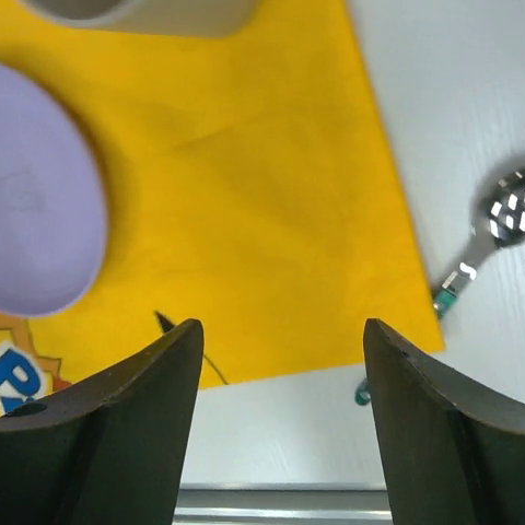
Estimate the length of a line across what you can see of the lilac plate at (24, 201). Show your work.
Real size ≈ 19.0 cm
Edges: (25, 77), (25, 315)
Size in pixels = 315 − 77 = 238 px
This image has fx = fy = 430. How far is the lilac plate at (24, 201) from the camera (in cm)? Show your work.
Depth = focal length × real size ÷ size in pixels = 430 × 19.0 ÷ 238 = 34.3 cm
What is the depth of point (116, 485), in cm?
7.4
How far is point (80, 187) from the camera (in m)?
0.328
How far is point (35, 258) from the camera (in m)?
0.364
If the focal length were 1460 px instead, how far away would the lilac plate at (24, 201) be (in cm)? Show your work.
Depth = focal length × real size ÷ size in pixels = 1460 × 19.0 ÷ 238 = 116.6 cm
